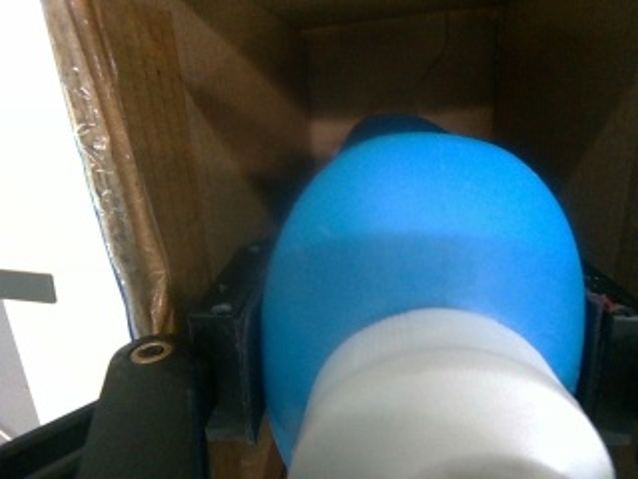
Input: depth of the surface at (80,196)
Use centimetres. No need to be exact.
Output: 28
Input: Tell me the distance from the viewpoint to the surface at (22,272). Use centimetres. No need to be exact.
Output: 31
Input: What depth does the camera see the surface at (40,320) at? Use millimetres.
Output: 321
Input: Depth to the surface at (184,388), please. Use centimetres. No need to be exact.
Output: 6
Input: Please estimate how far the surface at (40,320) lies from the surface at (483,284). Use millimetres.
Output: 342
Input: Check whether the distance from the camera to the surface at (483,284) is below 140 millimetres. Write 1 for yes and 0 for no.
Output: 1
